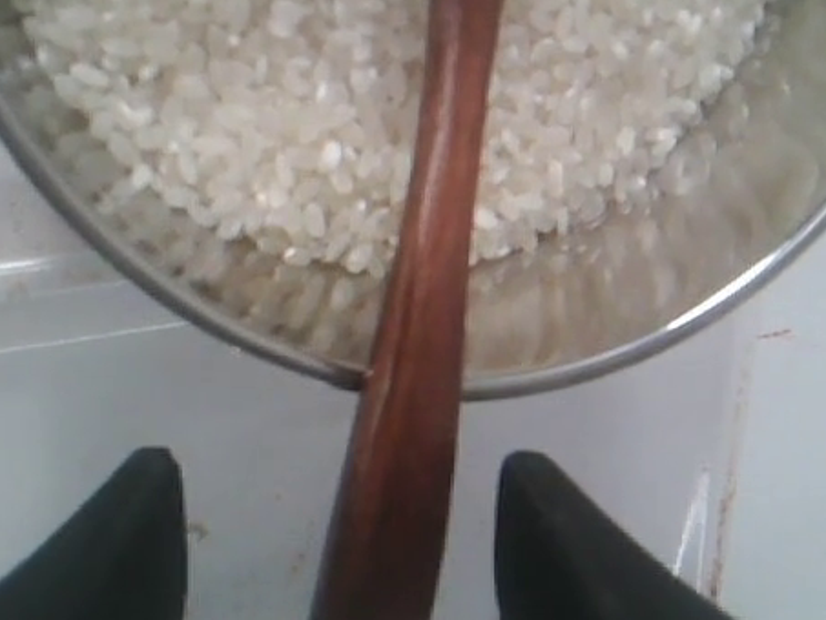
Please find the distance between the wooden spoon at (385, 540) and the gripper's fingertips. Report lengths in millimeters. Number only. 6
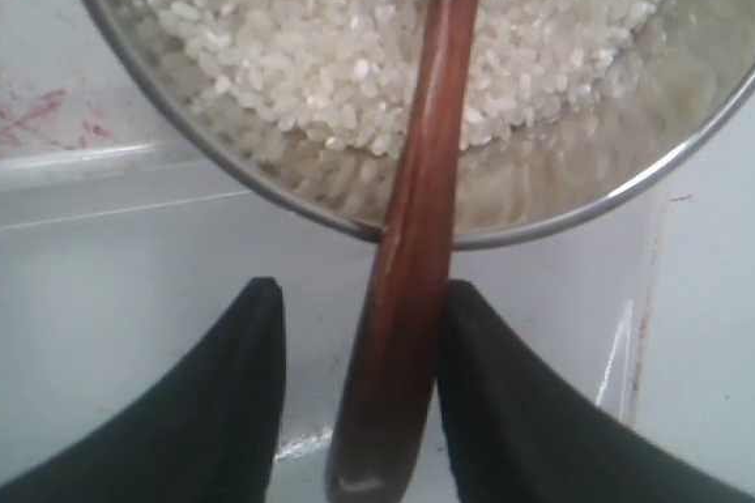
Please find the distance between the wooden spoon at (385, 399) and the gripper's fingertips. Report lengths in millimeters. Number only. 13
